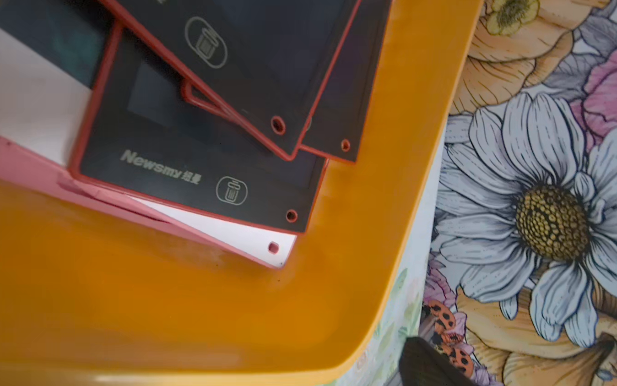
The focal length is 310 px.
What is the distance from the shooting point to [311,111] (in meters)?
0.18

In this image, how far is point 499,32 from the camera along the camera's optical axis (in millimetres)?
506

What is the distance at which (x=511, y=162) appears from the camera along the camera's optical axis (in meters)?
0.53

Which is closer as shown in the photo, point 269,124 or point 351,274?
point 269,124

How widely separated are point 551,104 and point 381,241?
1.380 ft

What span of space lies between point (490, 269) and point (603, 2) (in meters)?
0.37

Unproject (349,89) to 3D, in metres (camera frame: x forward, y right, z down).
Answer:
(0.204, 0.024, -0.063)

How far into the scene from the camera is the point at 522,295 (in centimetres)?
55.5

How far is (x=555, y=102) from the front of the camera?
48.7 centimetres

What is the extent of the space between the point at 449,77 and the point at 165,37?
19.2cm

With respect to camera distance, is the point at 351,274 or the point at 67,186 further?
the point at 351,274

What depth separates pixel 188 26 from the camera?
0.11 m

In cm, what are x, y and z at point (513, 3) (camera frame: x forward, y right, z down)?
(49.0, 28.6, -25.5)

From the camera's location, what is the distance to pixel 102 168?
0.330 feet

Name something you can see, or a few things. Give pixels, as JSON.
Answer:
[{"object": "storage box", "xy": [159, 346]}]

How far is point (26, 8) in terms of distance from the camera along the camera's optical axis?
7.7 cm

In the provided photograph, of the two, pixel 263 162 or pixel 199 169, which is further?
pixel 263 162

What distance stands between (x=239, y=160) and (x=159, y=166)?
0.04 m
